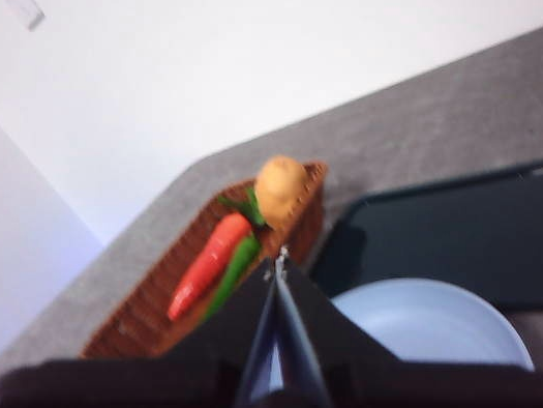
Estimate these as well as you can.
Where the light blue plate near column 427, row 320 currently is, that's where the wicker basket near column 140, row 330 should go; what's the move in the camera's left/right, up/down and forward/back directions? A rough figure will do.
Right 25 cm, then up 6 cm, then back 16 cm
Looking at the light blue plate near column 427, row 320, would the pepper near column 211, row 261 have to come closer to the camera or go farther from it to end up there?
Closer
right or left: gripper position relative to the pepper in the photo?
Right
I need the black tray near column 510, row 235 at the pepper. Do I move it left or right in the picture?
Left
